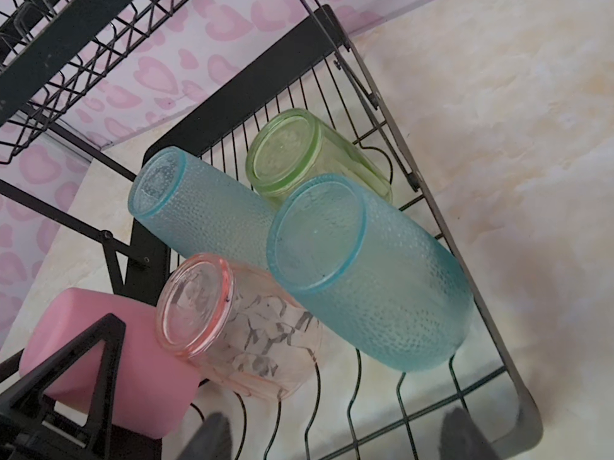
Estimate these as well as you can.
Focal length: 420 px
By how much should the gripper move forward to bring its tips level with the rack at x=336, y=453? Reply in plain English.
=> The rack at x=336, y=453 is 10.6 centimetres ahead.
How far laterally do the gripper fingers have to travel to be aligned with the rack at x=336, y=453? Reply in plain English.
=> My estimate is 0.3 centimetres to the right.
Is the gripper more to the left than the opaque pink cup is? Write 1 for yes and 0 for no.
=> 0
